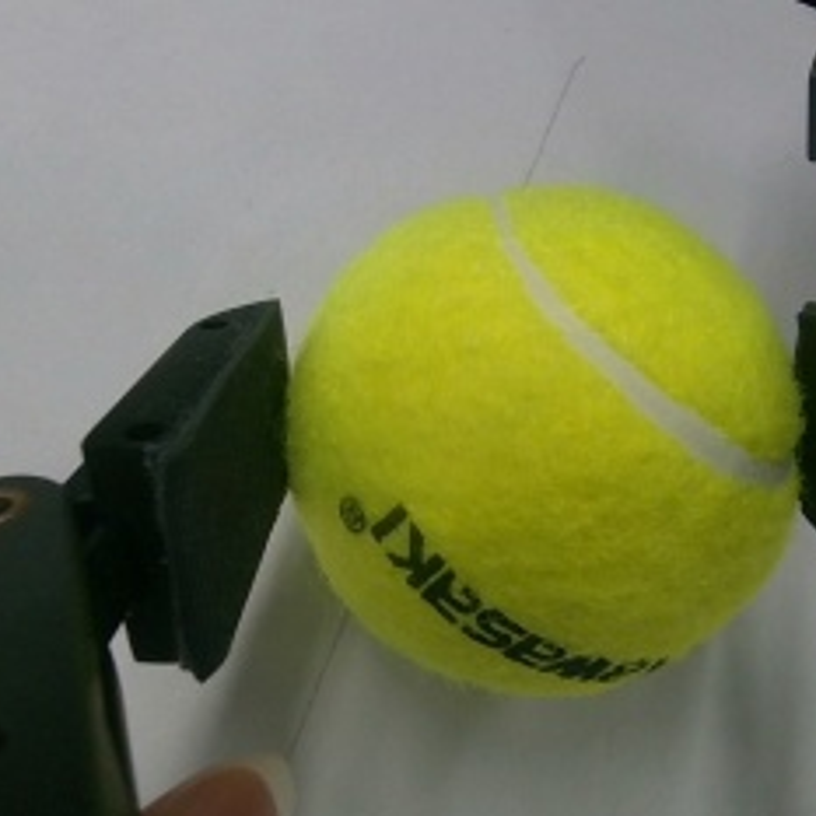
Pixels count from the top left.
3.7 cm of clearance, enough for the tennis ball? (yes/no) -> no
